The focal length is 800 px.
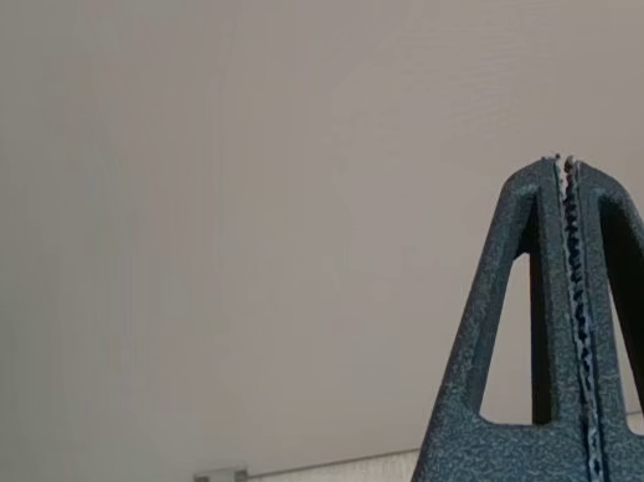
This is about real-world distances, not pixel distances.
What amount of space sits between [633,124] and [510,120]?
0.11 metres

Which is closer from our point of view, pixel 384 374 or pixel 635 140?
pixel 635 140

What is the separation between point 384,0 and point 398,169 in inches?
5.64

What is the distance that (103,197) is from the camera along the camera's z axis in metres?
0.62

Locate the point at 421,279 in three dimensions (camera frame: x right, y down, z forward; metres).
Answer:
(0.090, 0.034, 0.711)

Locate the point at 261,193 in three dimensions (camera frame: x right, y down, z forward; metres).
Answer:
(-0.044, -0.036, 0.634)

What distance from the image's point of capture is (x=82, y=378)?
0.76 m

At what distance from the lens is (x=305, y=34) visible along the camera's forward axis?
0.54 meters

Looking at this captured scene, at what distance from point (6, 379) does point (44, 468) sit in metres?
0.14

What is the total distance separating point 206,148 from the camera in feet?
1.97

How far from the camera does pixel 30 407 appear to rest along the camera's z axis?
30.43 inches

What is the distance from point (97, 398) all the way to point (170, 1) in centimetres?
40.0

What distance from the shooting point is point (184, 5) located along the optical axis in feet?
1.73

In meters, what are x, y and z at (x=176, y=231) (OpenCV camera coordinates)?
(-0.108, -0.008, 0.652)

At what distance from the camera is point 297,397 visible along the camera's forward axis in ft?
2.65

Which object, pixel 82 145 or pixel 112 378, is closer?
pixel 82 145

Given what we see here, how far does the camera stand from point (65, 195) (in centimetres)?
62.0

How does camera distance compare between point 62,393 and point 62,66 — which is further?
point 62,393

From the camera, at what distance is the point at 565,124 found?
0.61m

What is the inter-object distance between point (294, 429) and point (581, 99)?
1.488ft
